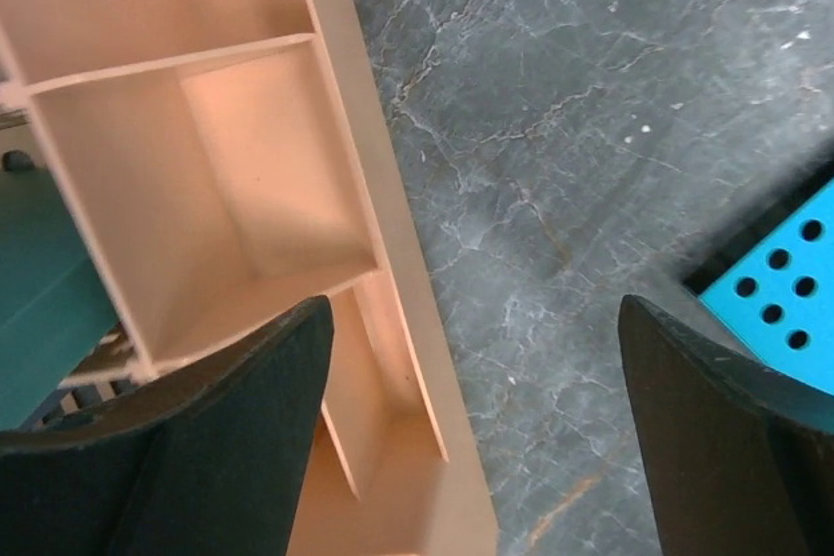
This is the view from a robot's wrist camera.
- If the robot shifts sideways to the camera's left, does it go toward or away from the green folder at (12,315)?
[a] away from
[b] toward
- b
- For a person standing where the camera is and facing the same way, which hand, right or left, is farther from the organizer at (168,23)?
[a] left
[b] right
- b
